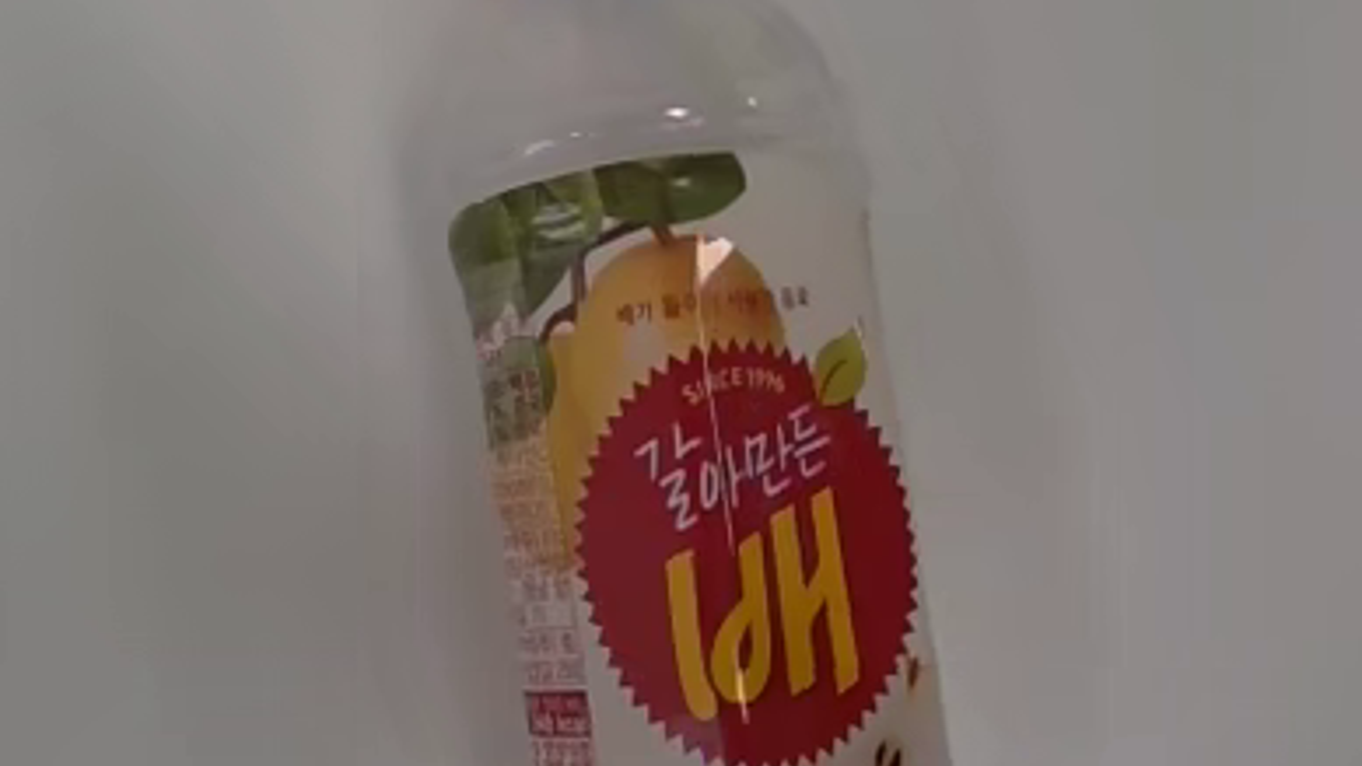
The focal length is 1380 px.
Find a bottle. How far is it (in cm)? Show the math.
Position in the image: (663, 246)
Opposite edges: (496, 495), (894, 431)
Size in the image = sqrt((894 - 496)**2 + (495 - 431)**2) = 403 px
True size ~ 5.8 cm
Depth = focal length * true size / size in the image = 1380 * 5.8 / 403 = 19.9 cm
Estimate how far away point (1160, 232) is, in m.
0.247
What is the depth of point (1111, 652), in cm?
23.9
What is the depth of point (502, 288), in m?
0.199
